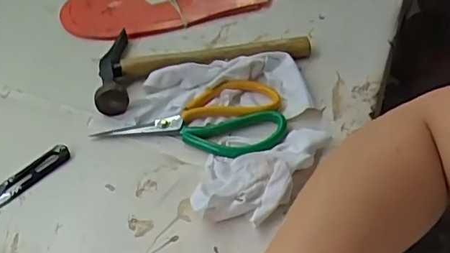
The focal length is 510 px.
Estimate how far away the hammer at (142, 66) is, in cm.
57.9
